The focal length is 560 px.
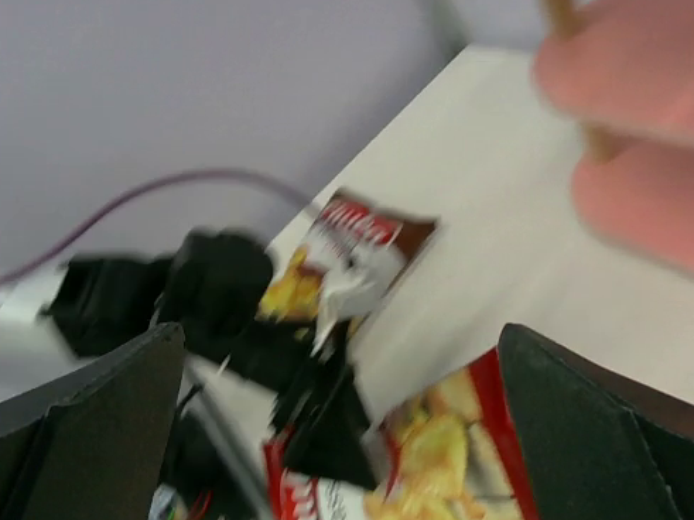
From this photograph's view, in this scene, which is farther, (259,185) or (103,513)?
(259,185)

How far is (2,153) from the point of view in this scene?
69.9 cm

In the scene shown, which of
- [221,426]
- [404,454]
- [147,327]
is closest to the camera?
[147,327]

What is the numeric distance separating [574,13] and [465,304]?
31.7 cm

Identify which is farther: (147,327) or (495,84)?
(495,84)

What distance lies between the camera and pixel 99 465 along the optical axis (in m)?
0.097

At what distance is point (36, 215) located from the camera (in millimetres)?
747

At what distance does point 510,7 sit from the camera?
2.757 feet

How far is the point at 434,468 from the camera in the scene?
0.458 metres

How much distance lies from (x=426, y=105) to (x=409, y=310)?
416 millimetres

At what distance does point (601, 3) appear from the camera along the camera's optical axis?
52.7 cm

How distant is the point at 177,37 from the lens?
0.760m

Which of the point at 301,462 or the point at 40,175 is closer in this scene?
the point at 301,462

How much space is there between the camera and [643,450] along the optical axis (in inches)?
3.03

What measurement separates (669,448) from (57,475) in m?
0.087

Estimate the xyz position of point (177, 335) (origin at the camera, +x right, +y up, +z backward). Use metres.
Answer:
(-0.044, -0.019, -0.142)

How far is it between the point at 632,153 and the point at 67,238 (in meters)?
0.740

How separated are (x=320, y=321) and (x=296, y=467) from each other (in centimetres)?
11.6

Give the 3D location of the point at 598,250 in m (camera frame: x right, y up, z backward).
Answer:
(0.270, 0.010, -0.591)

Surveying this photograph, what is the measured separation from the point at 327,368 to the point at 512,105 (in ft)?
1.839

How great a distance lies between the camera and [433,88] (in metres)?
0.954

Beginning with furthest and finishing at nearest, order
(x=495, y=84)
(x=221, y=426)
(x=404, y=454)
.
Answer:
(x=495, y=84)
(x=221, y=426)
(x=404, y=454)

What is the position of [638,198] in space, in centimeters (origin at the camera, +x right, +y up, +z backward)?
(30.4, 6.4, -57.3)
